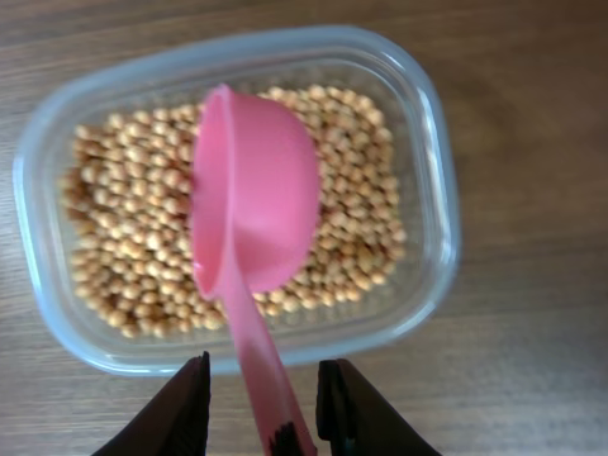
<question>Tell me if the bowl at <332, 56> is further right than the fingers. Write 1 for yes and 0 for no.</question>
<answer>1</answer>
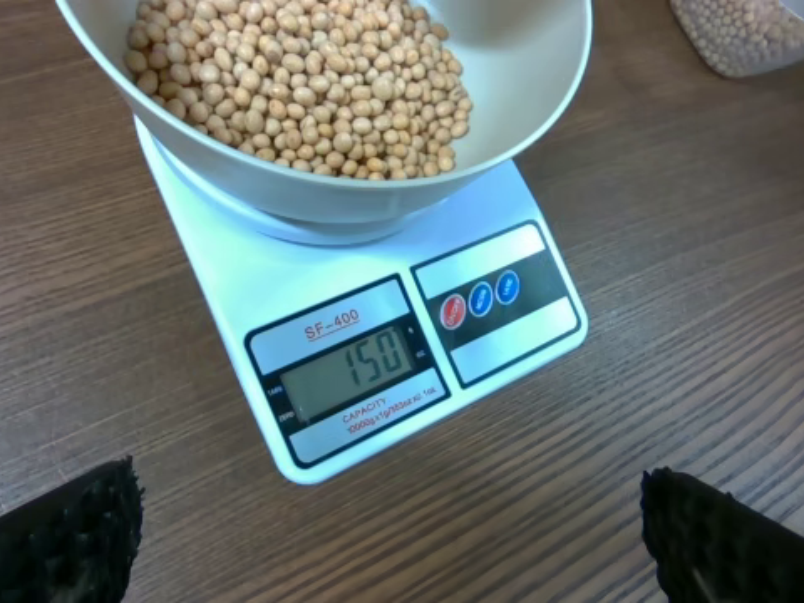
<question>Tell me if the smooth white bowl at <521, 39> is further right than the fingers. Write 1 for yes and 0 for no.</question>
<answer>1</answer>
